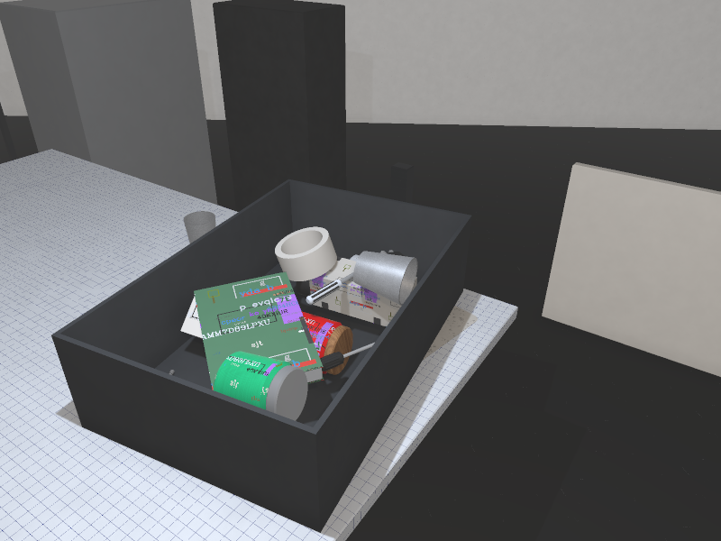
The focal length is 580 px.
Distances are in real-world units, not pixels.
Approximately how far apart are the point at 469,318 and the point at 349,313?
23.6cm

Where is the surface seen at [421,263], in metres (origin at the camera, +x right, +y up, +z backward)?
(0.123, 0.014, -1.182)

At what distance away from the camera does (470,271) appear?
2574 mm

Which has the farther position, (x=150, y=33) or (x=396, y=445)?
(x=150, y=33)

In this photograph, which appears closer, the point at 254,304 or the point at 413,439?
the point at 413,439

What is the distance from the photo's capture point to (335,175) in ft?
7.928

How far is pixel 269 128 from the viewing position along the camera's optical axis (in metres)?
2.281

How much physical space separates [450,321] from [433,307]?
0.414 ft

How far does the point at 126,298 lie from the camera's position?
2.860 feet

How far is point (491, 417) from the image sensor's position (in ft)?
5.986

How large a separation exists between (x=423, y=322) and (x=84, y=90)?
1455 millimetres

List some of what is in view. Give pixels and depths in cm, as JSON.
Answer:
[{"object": "jar", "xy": [263, 383], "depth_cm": 68.6}, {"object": "screwdriver", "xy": [338, 358], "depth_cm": 88.7}, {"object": "book", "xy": [256, 324], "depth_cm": 87.2}]

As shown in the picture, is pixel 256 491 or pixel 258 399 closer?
pixel 258 399

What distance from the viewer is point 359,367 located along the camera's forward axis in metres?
0.719

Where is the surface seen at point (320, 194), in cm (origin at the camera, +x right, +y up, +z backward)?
(-8.3, 15.8, -120.9)

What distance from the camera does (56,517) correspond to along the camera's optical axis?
731 mm

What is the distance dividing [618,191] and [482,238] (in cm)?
96.9

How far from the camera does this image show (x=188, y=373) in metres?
0.956
